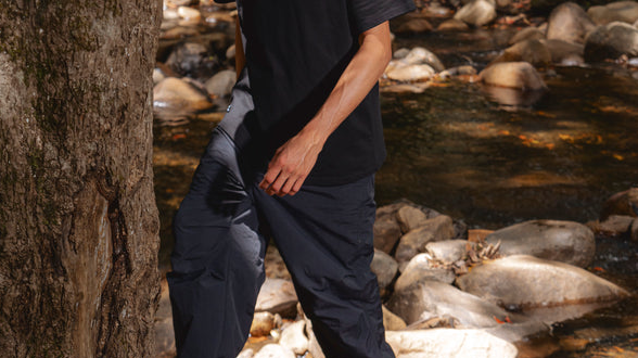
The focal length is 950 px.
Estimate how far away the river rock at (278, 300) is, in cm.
445.3
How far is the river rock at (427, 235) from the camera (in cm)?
509.4
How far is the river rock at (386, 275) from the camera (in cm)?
467.2
